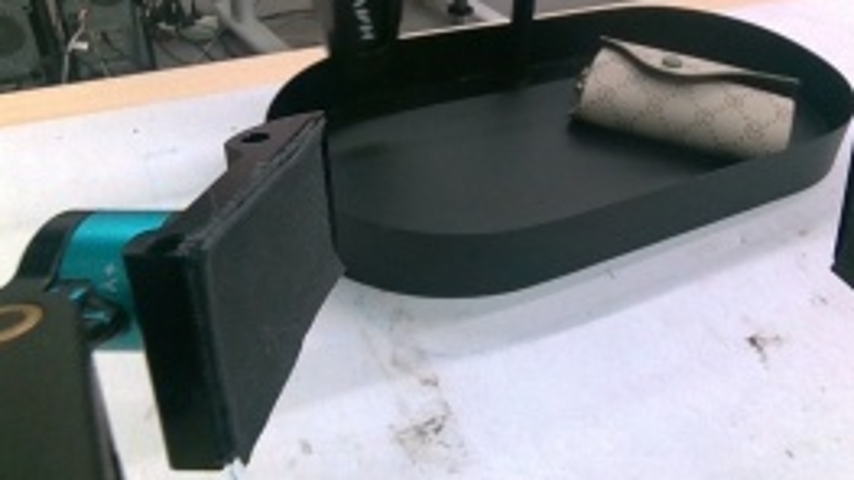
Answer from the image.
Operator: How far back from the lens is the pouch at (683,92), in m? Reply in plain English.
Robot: The pouch at (683,92) is at a depth of 0.344 m.
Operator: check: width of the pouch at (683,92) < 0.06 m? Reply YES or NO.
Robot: YES
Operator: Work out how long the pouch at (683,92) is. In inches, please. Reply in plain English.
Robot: The object referred to as the pouch at (683,92) is roughly 4.0 in long.
